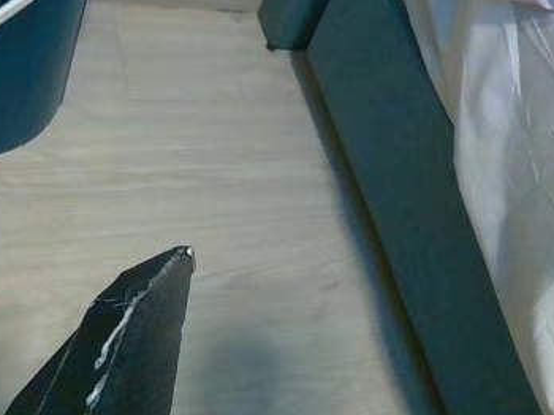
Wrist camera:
The image puts the spot at pixel [350, 160] at a depth of eighty-one centimetres.
Relative to the camera, the spot at pixel [189, 138] sits at a depth of eighty-three centimetres.
The range from the camera to the spot at pixel [502, 67] is fifty-two centimetres.
The depth of the spot at pixel [391, 395] is seventy-three centimetres.
The spot at pixel [326, 119] lies at roughly ninety-one centimetres from the camera.
The distance from the spot at pixel [189, 138] to the spot at pixel [502, 67] is forty-four centimetres.
The estimated depth of the spot at pixel [117, 76] from the camera is eighty-five centimetres.
The camera is separated from the spot at pixel [53, 3] by fifty-five centimetres.
